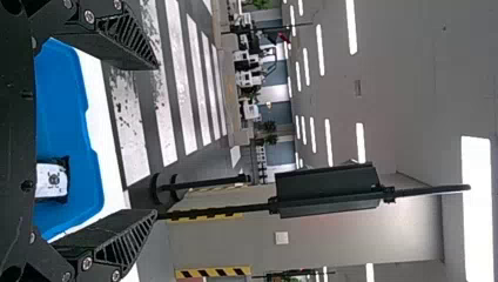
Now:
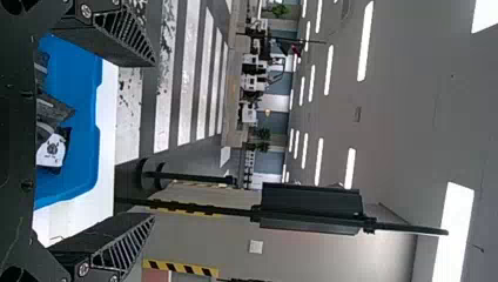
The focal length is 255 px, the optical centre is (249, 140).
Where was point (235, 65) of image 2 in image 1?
[227, 64]
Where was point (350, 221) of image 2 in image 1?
[369, 194]
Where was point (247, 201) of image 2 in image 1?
[263, 195]
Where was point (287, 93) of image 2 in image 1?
[284, 81]
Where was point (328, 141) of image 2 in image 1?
[334, 121]
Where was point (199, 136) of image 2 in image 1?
[205, 142]
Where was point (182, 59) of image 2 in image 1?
[173, 69]
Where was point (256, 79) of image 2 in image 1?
[251, 74]
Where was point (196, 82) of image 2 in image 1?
[192, 89]
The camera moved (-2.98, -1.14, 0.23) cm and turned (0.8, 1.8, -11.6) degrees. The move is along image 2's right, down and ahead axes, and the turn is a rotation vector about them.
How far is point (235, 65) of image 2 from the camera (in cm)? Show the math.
Match in image 1: (227, 64)
Lens distortion: small
Without the rotation = (227, 64) rotated by (-0.8, -1.8, 11.6) degrees = (234, 64)
Shift in x = 234 - 235 = -1 px, too small to triangulate
Estimated depth ~ 722.5 cm
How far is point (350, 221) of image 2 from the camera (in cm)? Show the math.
Match in image 1: (369, 194)
Lens distortion: small
Without the rotation = (369, 194) rotated by (-0.8, -1.8, 11.6) degrees = (346, 219)
Shift in x = 346 - 350 = -4 px, too small to triangulate
Estimated depth ~ 169.2 cm
